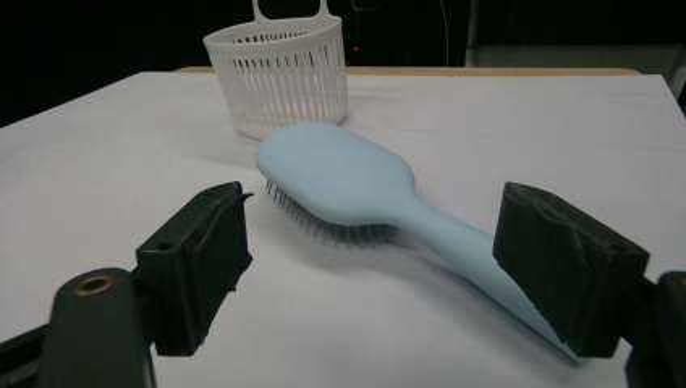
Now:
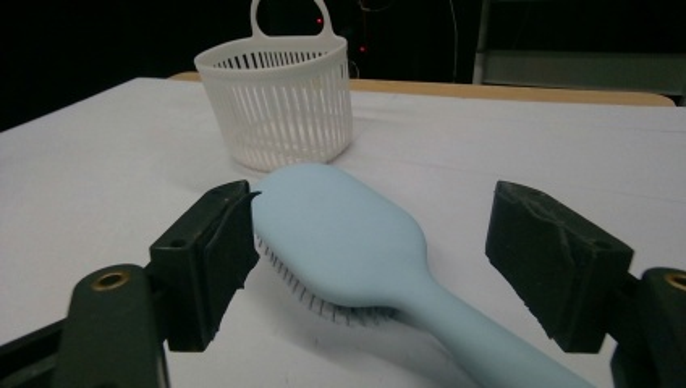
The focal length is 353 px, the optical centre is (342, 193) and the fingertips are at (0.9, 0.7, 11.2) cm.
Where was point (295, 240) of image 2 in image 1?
[301, 176]
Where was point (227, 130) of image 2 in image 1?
[233, 106]
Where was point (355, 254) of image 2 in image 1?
[353, 184]
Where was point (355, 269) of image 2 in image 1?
[353, 194]
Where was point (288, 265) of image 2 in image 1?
[294, 196]
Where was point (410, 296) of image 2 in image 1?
[403, 215]
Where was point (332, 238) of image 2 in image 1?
[333, 173]
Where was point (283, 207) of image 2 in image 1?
[288, 154]
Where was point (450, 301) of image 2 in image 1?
[436, 214]
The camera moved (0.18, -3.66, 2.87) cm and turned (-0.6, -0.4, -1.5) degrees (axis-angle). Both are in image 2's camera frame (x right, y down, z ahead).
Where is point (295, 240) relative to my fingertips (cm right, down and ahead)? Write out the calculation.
Match in image 1: (301, 176)
Lens distortion: small
Corrected for the turn = (301, 176) rotated by (0.6, 0.4, 1.5) degrees = (304, 171)
Parallax in y = 171 - 240 = -69 px
Pixels from centre = 171 - 193 = -22 px
Depth = (focal length × move down - pixels from centre × move ahead) / parallax = (353 × (-3.66) - (-22) × 2.87) / (-69) = (-1291.98 - (-63.14)) / (-69) = -1228.84 / (-69) = 17.8 cm
Right of the camera = (x - centre x) × depth / focal length = (295 - 342) × 17.8 / 353 = -2.4 cm
Down from the camera = (y - centre y) × depth / focal length = (240 - 193) × 17.8 / 353 = 2.4 cm
Offset = (right, down, depth) - fingertips = (-2.4, 2.4, 17.8) - (0.9, 0.7, 11.2) = (-3.3, 1.7, 6.6) cm
Would closing now pinch that exact spot? no
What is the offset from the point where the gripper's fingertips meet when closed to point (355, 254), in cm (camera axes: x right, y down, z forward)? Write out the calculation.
Match in image 1: (353, 184)
Lens distortion: small
Corrected for the turn = (353, 184) rotated by (0.6, 0.4, 1.5) degrees = (356, 181)
Parallax in y = 181 - 254 = -73 px
Pixels from centre = 181 - 193 = -12 px
Depth = (focal length × move down - pixels from centre × move ahead) / parallax = (353 × (-3.66) - (-12) × 2.87) / (-73) = (-1291.98 - (-34.44)) / (-73) = -1257.54 / (-73) = 17.2 cm
Right of the camera = (x - centre x) × depth / focal length = (355 - 342) × 17.2 / 353 = 0.6 cm
Down from the camera = (y - centre y) × depth / focal length = (254 - 193) × 17.2 / 353 = 3.0 cm
Offset = (right, down, depth) - fingertips = (0.6, 3.0, 17.2) - (0.9, 0.7, 11.2) = (-0.3, 2.3, 6.0) cm
Would closing now pinch that exact spot? no
